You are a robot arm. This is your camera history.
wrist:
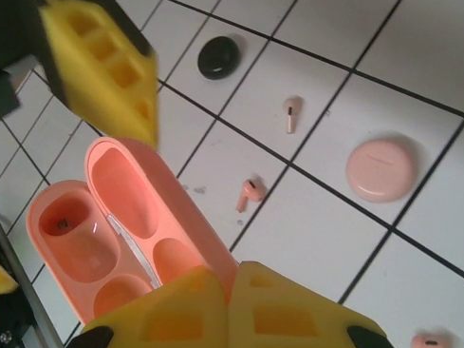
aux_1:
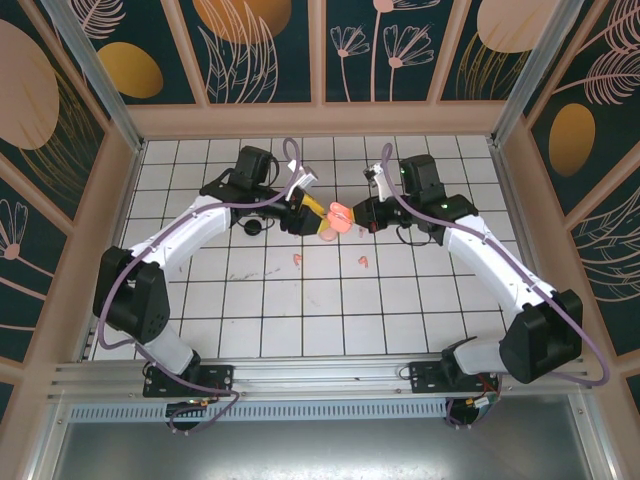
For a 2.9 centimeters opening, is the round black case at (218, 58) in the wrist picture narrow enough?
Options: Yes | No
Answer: No
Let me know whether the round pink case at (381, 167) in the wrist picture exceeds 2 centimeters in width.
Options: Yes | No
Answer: Yes
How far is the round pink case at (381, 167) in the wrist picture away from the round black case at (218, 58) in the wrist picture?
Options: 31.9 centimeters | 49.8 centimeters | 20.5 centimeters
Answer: 20.5 centimeters
